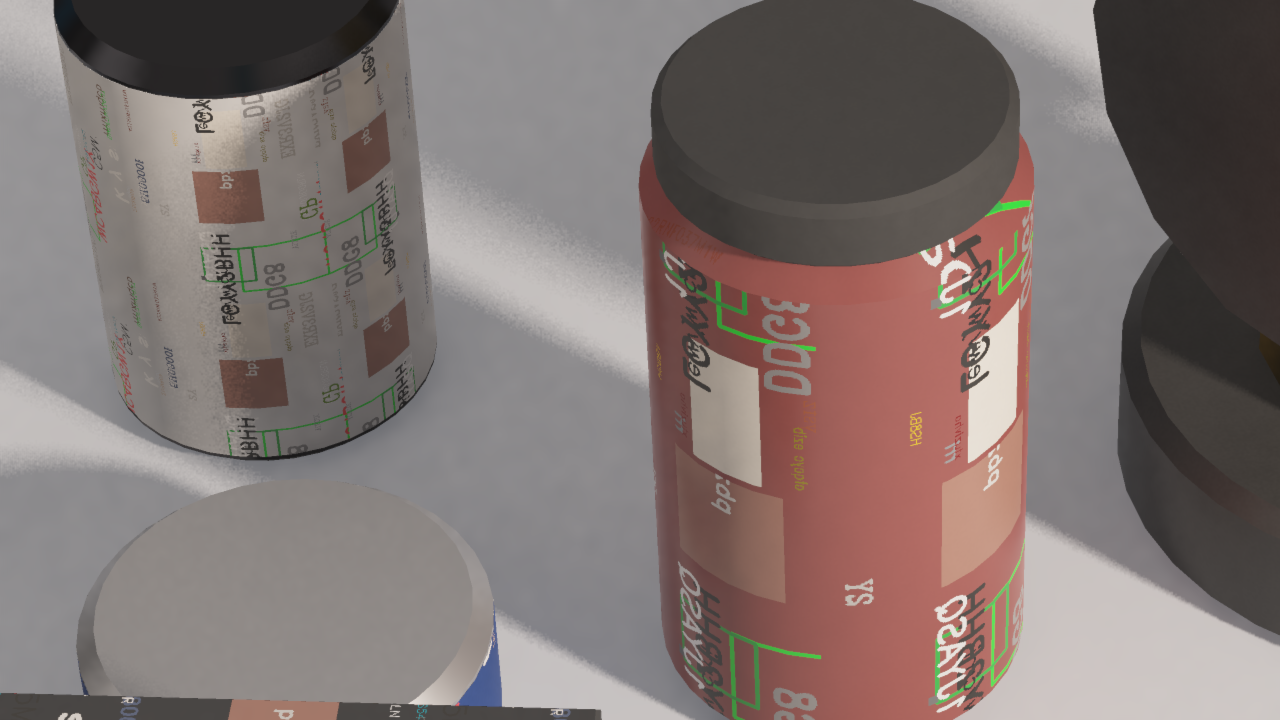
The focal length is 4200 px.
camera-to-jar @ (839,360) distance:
78.6 cm
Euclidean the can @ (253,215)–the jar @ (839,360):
15.7 cm
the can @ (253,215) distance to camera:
88.4 cm
